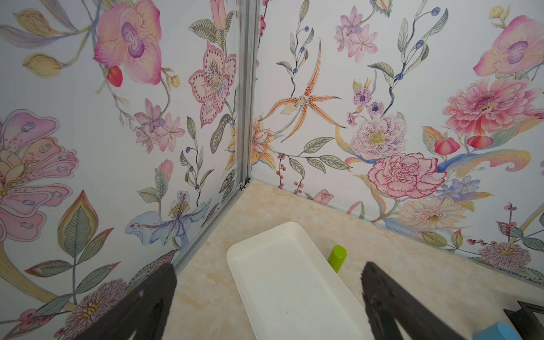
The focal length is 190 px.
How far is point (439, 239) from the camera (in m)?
0.529
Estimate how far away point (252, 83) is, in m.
0.515
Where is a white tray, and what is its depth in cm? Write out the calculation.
Pixel: (299, 301)
Opposite edges: (247, 312), (339, 277)
Size in the image = √((339 - 247)² + (312 - 277)²) = 98 px
True size ≈ 18.7 cm
Distance from the camera = focal length · true size / size in the image = 190 · 18.7 / 98 = 36.3 cm
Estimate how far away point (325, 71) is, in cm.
44.9
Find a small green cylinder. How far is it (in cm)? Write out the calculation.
Pixel: (339, 253)
Opposite edges: (332, 267), (342, 246)
Size in the image = √((342 - 332)² + (267 - 246)²) = 23 px
True size ≈ 4.8 cm
Distance from the camera = focal length · true size / size in the image = 190 · 4.8 / 23 = 39.7 cm
